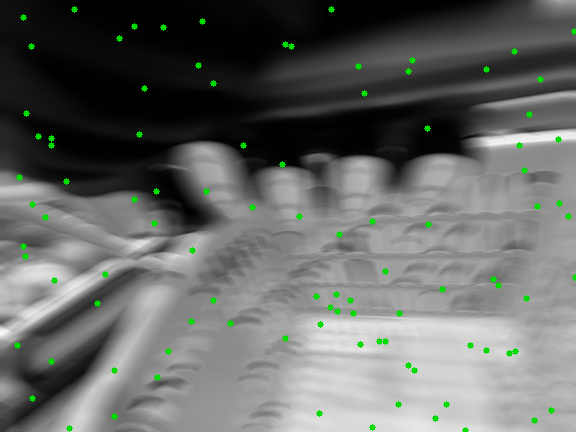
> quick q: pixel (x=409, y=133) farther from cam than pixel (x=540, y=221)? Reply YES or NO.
NO
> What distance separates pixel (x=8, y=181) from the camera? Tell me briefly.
Roughly 8.1 cm.
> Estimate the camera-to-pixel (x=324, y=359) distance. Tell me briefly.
Pixel (x=324, y=359) sits about 33.4 cm away.
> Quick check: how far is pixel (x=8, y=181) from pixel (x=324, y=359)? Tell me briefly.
Close to 31.2 cm.
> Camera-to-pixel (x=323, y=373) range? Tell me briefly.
Its depth is about 32.5 cm.
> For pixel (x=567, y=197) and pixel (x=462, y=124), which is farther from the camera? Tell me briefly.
Pixel (x=567, y=197) is the more distant one.
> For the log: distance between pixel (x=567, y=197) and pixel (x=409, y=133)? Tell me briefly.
Best guess: 22.0 cm.
